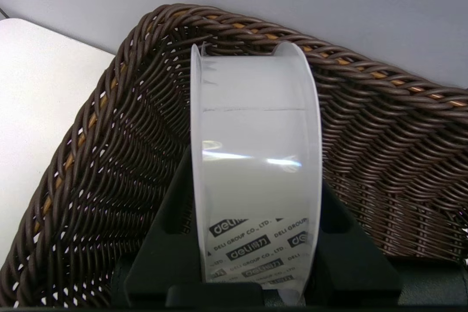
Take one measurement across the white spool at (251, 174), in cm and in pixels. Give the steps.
Physical size ≈ 3.4 cm
Endpoints: (193, 176), (321, 172)
Size in pixels = sqrt((321 - 193)^2 + (176 - 172)^2) = 128 px
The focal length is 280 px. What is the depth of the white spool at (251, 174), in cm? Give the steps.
Depth = focal length * physical size / size in pixels = 280 * 3.4 / 128 = 7.4 cm
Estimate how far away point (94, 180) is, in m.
0.154
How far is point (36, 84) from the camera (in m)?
0.277
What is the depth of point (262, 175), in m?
0.072
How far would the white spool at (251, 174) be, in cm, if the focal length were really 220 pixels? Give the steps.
Depth = focal length * physical size / size in pixels = 220 * 3.4 / 128 = 5.8 cm
